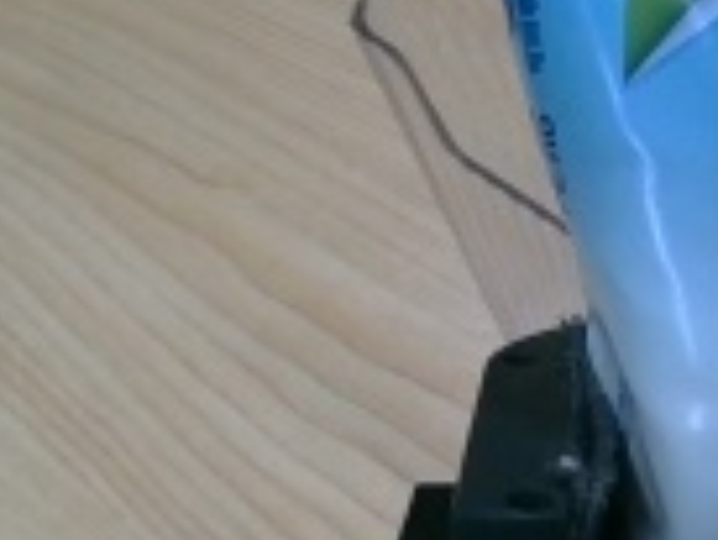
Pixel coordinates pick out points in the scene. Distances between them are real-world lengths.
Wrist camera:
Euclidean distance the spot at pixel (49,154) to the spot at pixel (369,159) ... 10.4 cm
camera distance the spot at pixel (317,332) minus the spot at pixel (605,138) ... 22.6 cm
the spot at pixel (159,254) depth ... 33.8 cm
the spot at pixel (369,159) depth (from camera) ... 33.5 cm
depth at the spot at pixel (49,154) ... 37.8 cm
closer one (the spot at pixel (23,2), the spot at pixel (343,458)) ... the spot at pixel (343,458)
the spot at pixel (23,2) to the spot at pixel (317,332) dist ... 19.6 cm
